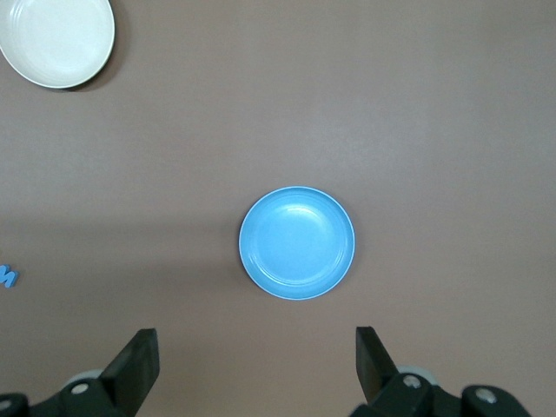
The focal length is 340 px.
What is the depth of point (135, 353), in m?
0.126
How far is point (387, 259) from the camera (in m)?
0.594
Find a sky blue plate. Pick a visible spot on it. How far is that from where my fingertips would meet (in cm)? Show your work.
Where the fingertips would meet: pixel (257, 332), depth ≈ 16.4 cm
Sky blue plate: pixel (296, 234), depth ≈ 59.0 cm
Forward = object depth - fingertip depth = 59.0 - 16.4 = 42.6 cm
Right of the fingertips ≈ 4.0 cm
Down from the fingertips ≈ -1.6 cm
Total distance = √(forward² + right² + down²) = √(42.6² + 4.0² + (-1.6)²) = 42.8 cm
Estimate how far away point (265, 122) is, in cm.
57.9
